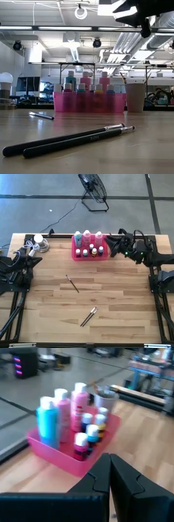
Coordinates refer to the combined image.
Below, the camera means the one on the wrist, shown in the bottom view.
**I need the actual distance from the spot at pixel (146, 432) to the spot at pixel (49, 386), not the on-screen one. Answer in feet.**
9.6

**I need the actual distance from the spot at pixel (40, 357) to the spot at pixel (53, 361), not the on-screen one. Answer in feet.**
1.0

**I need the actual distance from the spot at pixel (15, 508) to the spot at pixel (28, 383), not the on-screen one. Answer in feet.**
11.7

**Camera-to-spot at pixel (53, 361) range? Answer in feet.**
13.6

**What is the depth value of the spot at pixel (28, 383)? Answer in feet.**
10.6

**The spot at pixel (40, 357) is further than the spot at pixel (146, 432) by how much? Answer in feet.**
11.3

